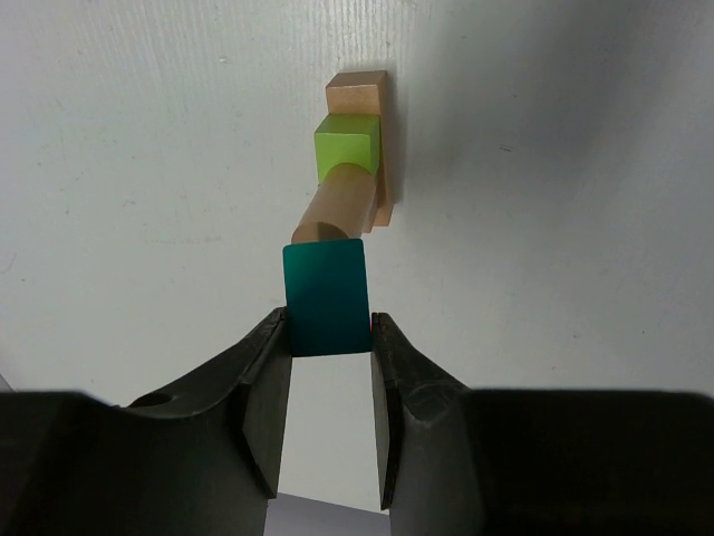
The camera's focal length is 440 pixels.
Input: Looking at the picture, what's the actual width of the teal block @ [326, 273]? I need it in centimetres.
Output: 2.6 centimetres.
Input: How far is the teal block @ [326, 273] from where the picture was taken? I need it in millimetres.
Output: 142 millimetres.
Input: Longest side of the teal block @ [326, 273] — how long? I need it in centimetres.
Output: 3.7 centimetres.
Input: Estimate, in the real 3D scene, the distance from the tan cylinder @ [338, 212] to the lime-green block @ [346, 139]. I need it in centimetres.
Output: 4.1 centimetres.
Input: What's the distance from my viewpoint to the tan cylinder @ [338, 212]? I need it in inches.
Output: 6.5 inches.
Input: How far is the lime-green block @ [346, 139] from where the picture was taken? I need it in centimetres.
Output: 18.7 centimetres.
